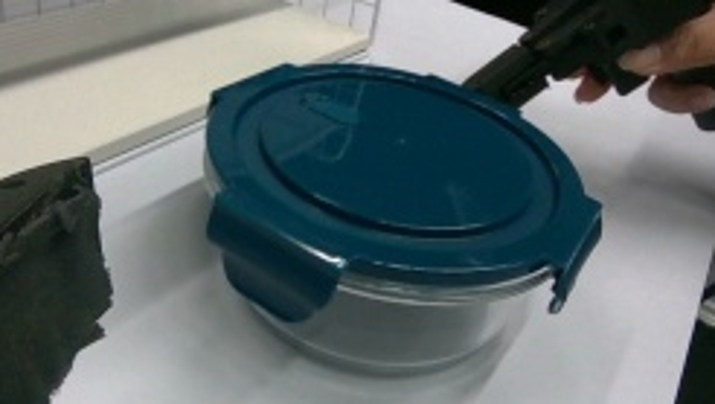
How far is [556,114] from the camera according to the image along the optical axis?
463 mm

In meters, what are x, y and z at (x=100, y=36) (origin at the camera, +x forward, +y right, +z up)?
(0.402, -0.167, 0.108)

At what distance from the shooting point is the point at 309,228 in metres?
0.20

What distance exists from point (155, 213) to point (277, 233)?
12.4 centimetres

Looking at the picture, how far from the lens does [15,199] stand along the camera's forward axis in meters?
0.08

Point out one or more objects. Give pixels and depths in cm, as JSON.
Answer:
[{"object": "dark teal clip-on lid", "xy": [396, 187], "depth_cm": 22.1}]

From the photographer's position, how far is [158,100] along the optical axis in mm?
352

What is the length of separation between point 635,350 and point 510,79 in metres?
0.14

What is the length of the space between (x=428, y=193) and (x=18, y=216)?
161 millimetres

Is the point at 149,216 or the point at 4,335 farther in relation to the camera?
the point at 149,216

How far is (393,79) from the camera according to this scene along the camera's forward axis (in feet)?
0.96

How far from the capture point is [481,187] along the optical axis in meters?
0.23

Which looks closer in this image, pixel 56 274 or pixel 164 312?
pixel 56 274

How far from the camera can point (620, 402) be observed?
0.824ft

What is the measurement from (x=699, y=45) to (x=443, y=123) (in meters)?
0.13

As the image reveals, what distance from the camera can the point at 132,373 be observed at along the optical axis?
0.729ft

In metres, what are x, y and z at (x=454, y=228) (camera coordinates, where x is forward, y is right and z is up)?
(0.207, 0.032, -0.008)

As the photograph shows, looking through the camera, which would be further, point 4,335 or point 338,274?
point 338,274
